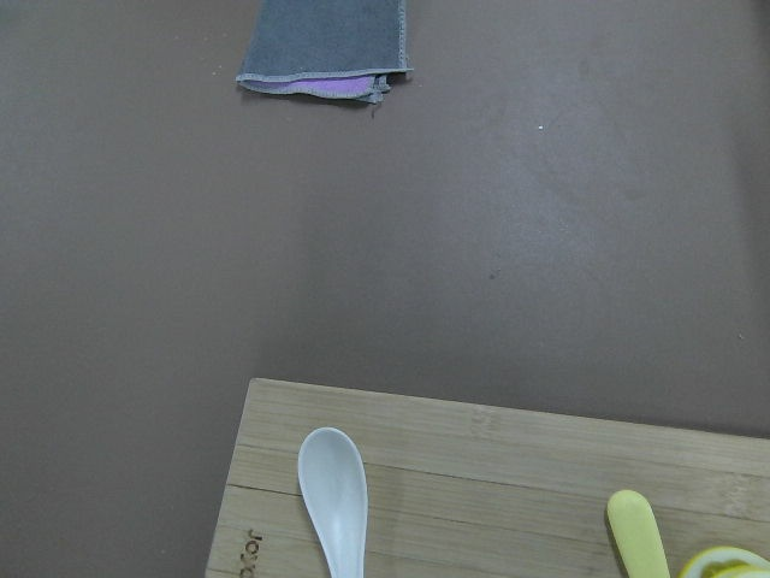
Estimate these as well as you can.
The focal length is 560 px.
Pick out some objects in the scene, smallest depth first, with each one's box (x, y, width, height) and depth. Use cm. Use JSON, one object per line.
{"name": "yellow handled utensil", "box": [608, 490, 62, 88], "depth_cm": 28.2}
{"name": "white spoon", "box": [298, 427, 70, 151], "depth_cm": 30.4}
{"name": "wooden cutting board", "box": [207, 379, 563, 199], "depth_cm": 30.7}
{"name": "gray cloth", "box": [236, 0, 174, 102], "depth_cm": 44.7}

